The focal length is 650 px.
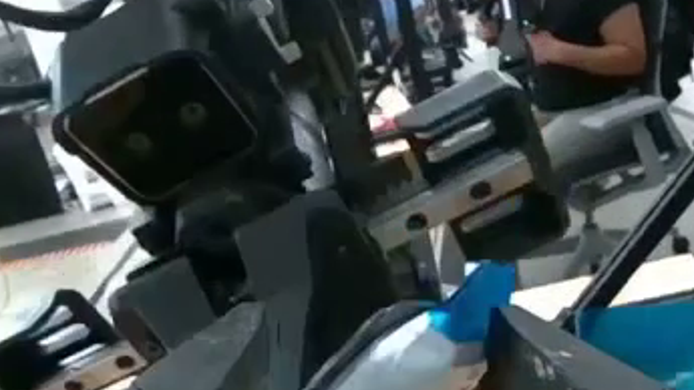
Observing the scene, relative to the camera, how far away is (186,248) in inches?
7.45

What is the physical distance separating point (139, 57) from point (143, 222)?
5.4 cm

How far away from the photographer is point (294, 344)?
0.513 ft

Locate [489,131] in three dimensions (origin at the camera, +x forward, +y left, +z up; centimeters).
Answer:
(18.4, -4.0, 1.7)

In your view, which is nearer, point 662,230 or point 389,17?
point 662,230

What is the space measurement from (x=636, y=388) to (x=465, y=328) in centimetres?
3.2

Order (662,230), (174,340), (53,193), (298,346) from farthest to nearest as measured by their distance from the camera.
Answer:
(53,193), (662,230), (174,340), (298,346)

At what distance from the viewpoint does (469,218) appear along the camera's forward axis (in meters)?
0.197

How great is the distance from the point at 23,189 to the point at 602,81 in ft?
15.551

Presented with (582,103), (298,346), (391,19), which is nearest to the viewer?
(298,346)

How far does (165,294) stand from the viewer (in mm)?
176

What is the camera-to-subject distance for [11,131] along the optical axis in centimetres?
519.3

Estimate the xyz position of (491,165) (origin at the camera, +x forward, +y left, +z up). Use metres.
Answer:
(0.185, -0.041, 0.008)

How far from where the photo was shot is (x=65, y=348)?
204mm

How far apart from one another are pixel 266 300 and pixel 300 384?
0.026 m

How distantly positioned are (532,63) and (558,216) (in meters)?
2.062

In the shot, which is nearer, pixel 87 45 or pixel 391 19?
pixel 87 45

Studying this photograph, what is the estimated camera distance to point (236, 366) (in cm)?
7.8

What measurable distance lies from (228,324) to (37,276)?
450.6 cm

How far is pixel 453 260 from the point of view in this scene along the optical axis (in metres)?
0.202

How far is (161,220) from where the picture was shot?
0.642 feet

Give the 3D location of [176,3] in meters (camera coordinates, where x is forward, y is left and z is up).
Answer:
(0.180, 0.047, 0.053)

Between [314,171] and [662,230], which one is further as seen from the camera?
[662,230]
